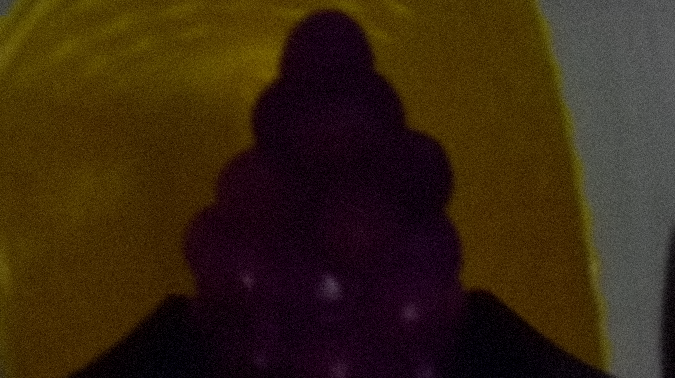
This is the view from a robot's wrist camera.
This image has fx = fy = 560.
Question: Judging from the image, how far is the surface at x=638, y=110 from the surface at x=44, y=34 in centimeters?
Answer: roughly 29.7 cm

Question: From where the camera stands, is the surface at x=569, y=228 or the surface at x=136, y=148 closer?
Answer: the surface at x=569, y=228

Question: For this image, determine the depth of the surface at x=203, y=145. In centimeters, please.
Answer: roughly 26.9 cm

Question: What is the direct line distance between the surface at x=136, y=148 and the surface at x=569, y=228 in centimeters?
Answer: roughly 19.8 cm

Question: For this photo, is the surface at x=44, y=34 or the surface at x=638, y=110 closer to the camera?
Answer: the surface at x=44, y=34

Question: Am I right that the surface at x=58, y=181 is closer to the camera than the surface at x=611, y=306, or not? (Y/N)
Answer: Y

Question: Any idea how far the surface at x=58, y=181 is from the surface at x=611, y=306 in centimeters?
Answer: roughly 27.9 cm

